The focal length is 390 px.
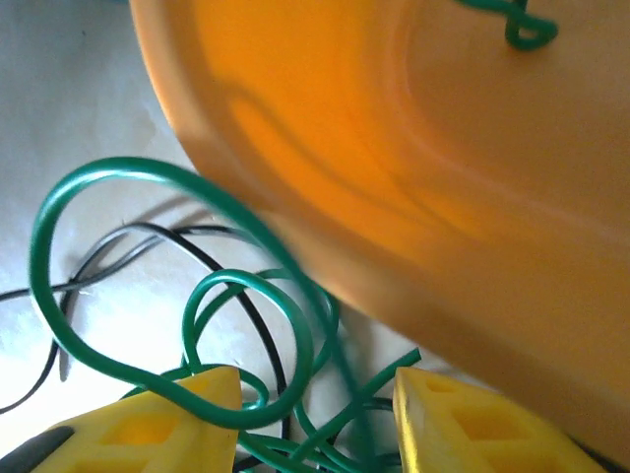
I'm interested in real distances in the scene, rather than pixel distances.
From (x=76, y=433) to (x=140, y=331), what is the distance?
9.0 cm

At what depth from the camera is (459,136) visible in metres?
0.092

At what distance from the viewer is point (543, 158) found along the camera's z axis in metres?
0.085

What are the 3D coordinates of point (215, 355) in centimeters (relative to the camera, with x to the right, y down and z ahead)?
(-3.5, 4.0, 13.4)

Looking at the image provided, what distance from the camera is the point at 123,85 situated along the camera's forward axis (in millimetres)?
141

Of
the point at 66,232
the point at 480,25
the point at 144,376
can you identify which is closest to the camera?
the point at 144,376

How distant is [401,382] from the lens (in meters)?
0.087

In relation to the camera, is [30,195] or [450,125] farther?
[30,195]

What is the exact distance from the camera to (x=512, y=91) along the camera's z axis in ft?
0.287

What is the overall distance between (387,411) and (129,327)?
0.103 meters

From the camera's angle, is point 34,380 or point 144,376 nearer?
point 144,376

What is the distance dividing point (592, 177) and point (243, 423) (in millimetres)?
86

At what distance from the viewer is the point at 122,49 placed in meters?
0.139

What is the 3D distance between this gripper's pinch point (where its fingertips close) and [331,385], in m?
0.026

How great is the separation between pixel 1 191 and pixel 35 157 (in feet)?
0.100

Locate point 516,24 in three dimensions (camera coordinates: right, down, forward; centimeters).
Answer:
(4.4, -4.7, 8.4)

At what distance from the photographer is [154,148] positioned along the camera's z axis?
0.137 meters

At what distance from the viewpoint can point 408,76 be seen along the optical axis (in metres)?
0.095

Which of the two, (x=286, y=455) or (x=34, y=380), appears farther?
(x=34, y=380)

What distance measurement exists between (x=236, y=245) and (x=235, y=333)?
0.097 feet

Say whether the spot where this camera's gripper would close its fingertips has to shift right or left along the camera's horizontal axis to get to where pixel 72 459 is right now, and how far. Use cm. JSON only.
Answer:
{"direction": "left", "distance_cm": 3.6}

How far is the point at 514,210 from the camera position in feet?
0.285

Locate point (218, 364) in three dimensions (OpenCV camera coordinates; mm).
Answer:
(-34, 43, 133)

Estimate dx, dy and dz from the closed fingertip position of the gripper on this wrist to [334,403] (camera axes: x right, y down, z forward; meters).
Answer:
(0.005, 0.014, 0.024)

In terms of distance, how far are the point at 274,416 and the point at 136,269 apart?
0.099 m

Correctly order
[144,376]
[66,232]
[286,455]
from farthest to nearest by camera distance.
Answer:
[66,232], [286,455], [144,376]

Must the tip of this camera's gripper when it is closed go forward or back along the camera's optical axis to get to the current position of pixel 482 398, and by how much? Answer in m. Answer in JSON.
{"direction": "back", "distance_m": 0.019}
